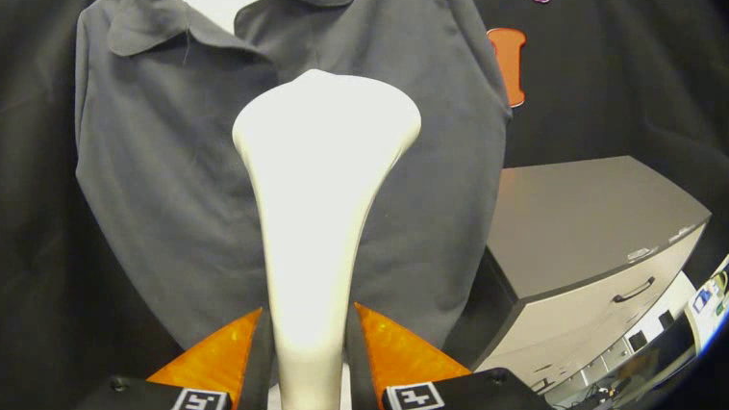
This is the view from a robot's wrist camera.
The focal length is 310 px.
1. Seen from the camera, which is farther off, the garment steamer at [317, 210] or the surface at [261, 6]? Tell me briefly.
The surface at [261, 6].
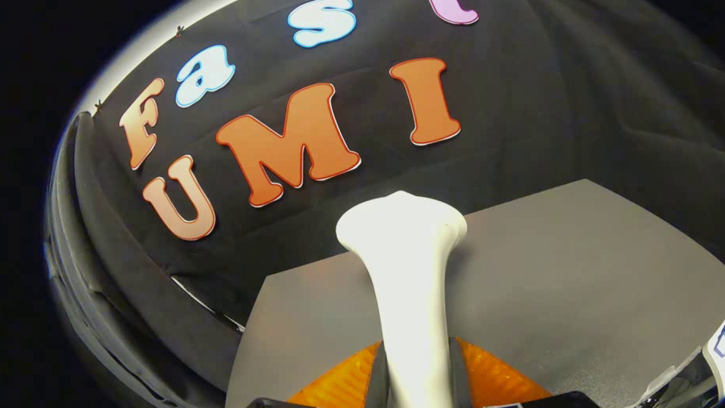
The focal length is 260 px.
2. Seen from the camera, which is farther off, the grey table at [585, 293] or the surface at [267, 316]? Tell me briefly.
The surface at [267, 316].
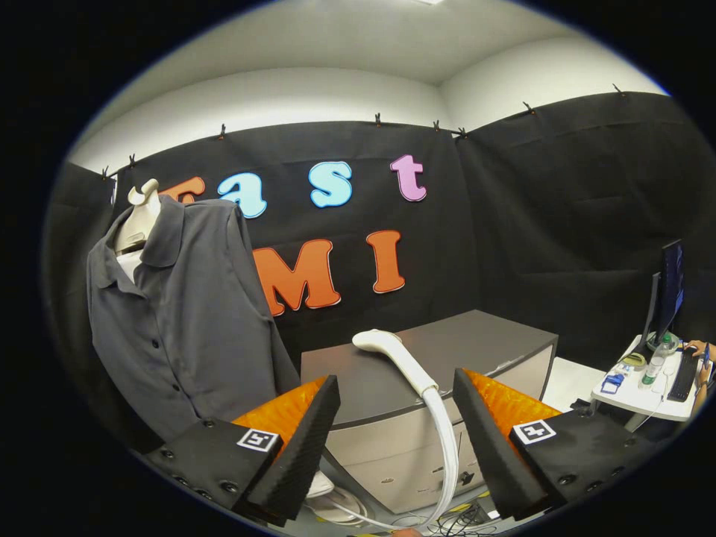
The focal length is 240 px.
3. Seen from the camera, which is farther off, the surface at [538, 231] or the white garment steamer at [398, 358]? Tell me briefly.
The surface at [538, 231].
